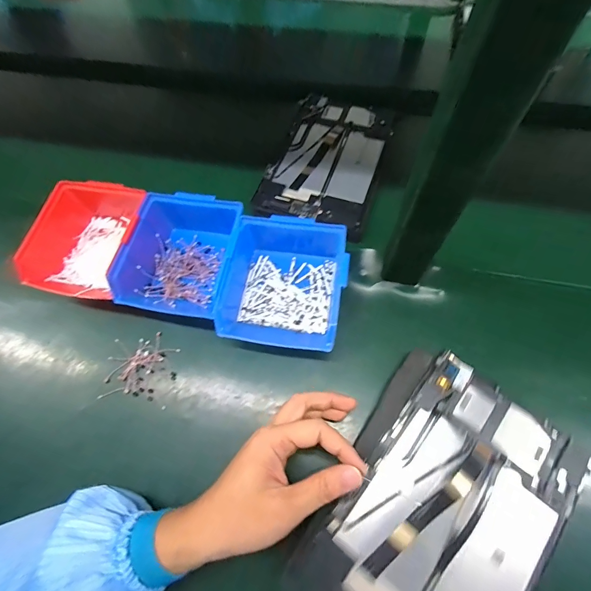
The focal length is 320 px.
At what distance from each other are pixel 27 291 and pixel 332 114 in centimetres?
49.9

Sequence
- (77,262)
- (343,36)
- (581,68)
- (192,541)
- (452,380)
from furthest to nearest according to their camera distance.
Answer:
(581,68) → (343,36) → (77,262) → (452,380) → (192,541)

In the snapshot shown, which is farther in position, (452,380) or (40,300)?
(40,300)

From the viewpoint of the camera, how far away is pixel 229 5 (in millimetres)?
1086

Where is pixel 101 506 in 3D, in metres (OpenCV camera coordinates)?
(-0.150, 0.164, 0.250)

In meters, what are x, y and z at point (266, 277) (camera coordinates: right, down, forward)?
(-0.035, -0.022, 0.397)

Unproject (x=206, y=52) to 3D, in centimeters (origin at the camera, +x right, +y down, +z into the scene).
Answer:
(-31.3, -86.1, 114.0)

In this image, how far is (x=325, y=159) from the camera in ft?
1.519

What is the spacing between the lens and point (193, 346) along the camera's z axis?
37.2 cm

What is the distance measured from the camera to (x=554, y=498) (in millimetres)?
270

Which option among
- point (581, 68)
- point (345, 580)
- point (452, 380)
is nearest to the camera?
point (345, 580)

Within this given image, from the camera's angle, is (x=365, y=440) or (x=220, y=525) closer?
(x=220, y=525)

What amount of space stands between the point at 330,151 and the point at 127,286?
330mm

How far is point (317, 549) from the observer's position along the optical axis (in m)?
0.267

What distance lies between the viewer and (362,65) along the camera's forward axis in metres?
0.889

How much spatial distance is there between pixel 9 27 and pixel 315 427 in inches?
72.91

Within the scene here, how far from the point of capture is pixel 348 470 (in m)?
0.245

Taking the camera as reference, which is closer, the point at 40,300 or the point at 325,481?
the point at 325,481

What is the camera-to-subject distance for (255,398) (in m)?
0.349

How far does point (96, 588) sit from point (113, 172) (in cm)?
88.6

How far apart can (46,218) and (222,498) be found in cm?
37.3

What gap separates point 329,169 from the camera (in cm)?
45.7

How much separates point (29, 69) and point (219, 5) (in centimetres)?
62.6
